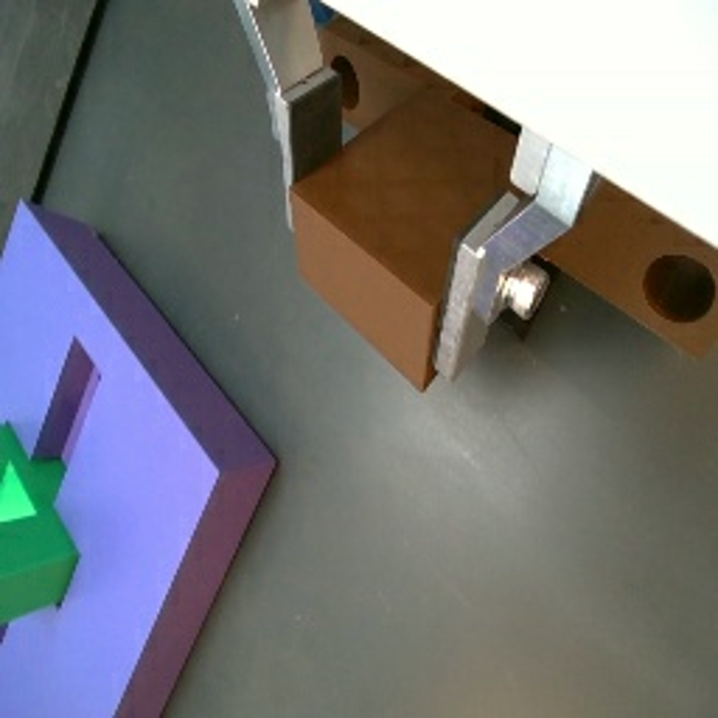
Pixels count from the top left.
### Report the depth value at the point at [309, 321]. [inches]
10.3 inches

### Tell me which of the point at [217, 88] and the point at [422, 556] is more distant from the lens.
the point at [217, 88]

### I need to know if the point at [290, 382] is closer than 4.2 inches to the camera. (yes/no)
no

